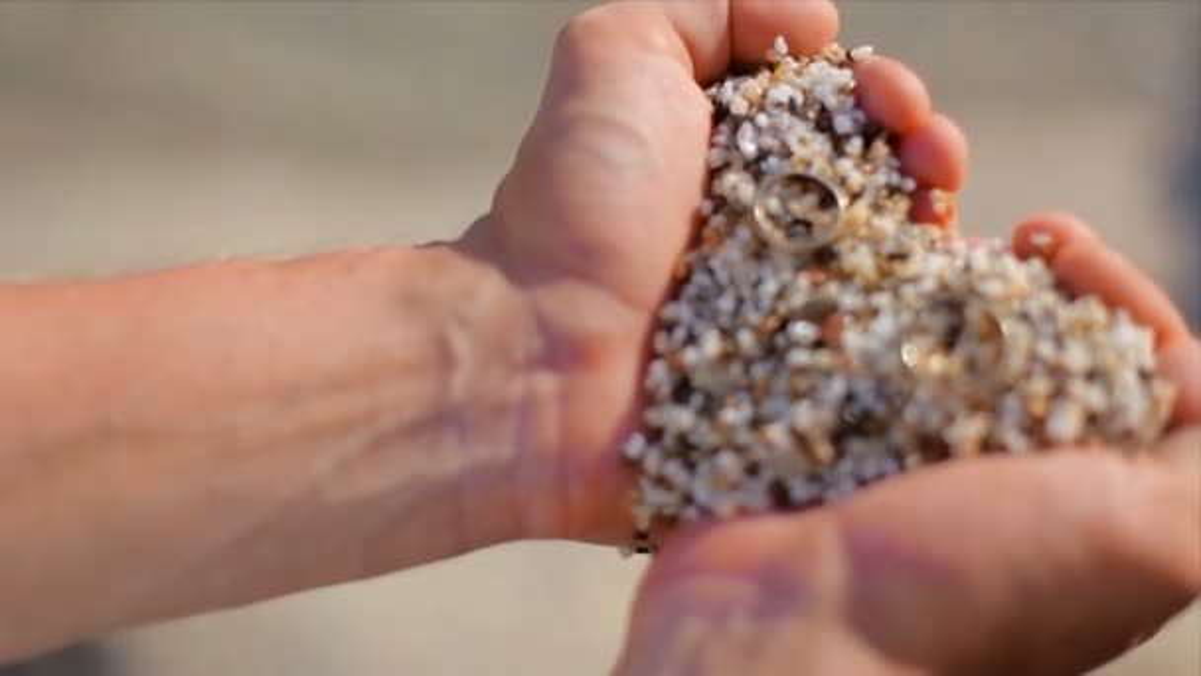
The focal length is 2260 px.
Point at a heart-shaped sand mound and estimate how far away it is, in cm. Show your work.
Pixel: (854, 323)
Endpoints: (680, 275), (1170, 410)
Size in the image = √((1170 − 680)² + (410 − 275)²) = 508 px
Physical size ≈ 11.0 cm
Depth = focal length × physical size ÷ size in the image = 2260 × 11.0 ÷ 508 = 48.9 cm
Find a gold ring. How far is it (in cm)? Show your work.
Pixel: (806, 220)
Endpoints: (753, 210), (840, 218)
Size in the image = √((840 − 753)² + (218 − 210)²) = 87 px
Physical size ≈ 2.0 cm
Depth = focal length × physical size ÷ size in the image = 2260 × 2.0 ÷ 87 = 52.0 cm
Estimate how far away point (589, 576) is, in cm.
68.2
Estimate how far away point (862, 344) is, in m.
0.482
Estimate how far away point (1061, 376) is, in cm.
46.6
